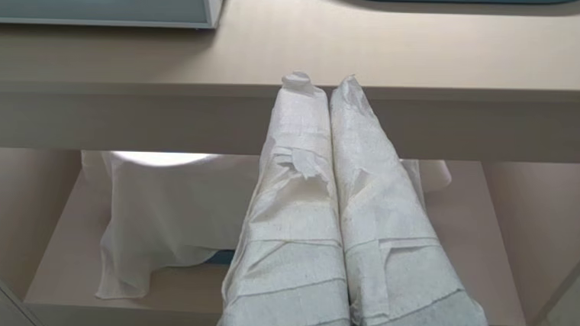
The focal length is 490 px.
Input: Which lies at a shorter distance from the camera: point (205,111) or point (104,314)?
Output: Point (205,111).
Input: Depth reading at point (345,48)?
Output: 45.2 centimetres.
Input: Of point (82,79) and point (146,205), which one is farther from the camera?
Output: Point (146,205).
Input: What is the distance between the camera and point (520,323)?
Output: 79.9 centimetres.
Input: So how far away from us is point (549,111) in this picture?
Output: 43.5 centimetres.
Input: Calculate the distance from point (345,48) to point (549,111).
Output: 18.8 centimetres.
Input: Compute the norm of the vector from point (82,79) to point (205,111).
Output: 11.1 centimetres.
